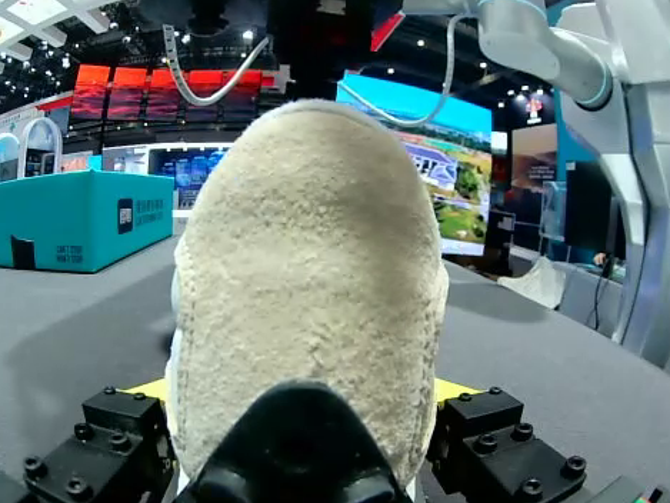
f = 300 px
The point at x=159, y=480 and the point at x=535, y=415: which of them is farther from the lens? -> point at x=535, y=415
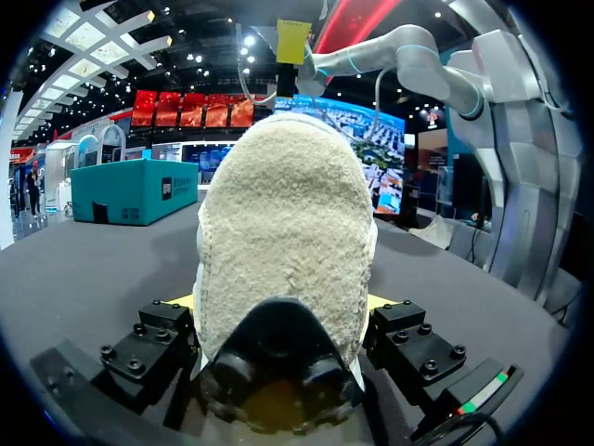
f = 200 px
The point at x=148, y=103 and the point at x=395, y=341: which of them is farther from the lens? -> point at x=148, y=103
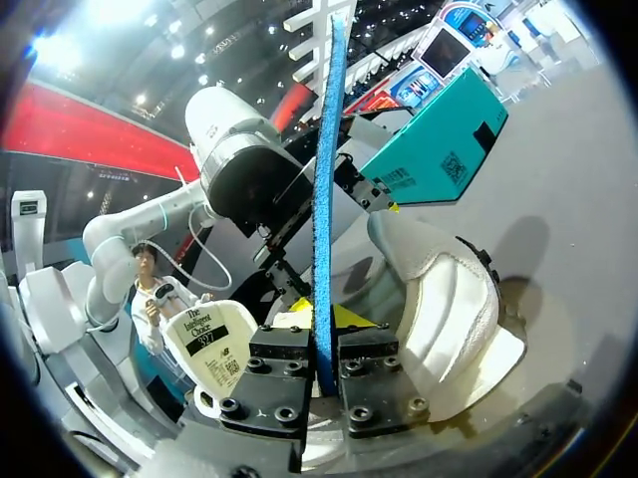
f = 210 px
The point at x=177, y=239 and the point at x=340, y=142: which of them is farther from the lens? -> point at x=177, y=239
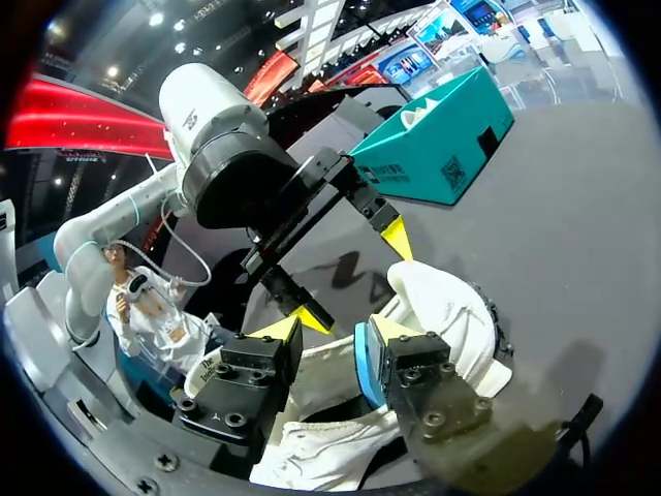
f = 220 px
The point at x=327, y=257 and the point at x=315, y=187: which of them is farther from the lens? -> point at x=327, y=257
